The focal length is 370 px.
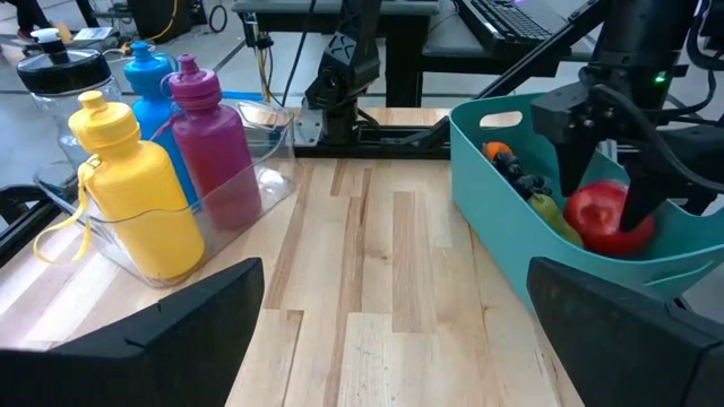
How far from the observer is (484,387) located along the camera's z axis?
12.02 inches

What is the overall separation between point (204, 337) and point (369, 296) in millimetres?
314

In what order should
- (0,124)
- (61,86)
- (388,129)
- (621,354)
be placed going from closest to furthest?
(621,354) → (61,86) → (388,129) → (0,124)

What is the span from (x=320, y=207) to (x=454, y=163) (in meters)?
0.182

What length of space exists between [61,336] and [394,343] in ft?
1.041

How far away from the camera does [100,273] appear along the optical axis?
40.7cm

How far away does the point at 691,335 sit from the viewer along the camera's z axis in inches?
2.46

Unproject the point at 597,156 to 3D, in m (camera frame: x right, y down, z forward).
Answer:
(0.274, -0.059, 0.429)

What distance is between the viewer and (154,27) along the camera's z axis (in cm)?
369.1

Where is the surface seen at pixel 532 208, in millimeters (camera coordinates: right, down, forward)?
(145, 1, 317)

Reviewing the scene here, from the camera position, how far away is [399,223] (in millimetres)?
464

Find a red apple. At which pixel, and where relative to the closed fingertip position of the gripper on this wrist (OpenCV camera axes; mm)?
[608, 215], offset (234, -11, 255)

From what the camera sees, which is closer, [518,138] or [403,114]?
[518,138]

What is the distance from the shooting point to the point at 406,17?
0.767 meters

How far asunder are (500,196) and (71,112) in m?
0.411

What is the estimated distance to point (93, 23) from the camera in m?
3.693

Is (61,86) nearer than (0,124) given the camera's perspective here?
Yes

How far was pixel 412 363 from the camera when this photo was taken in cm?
32.3
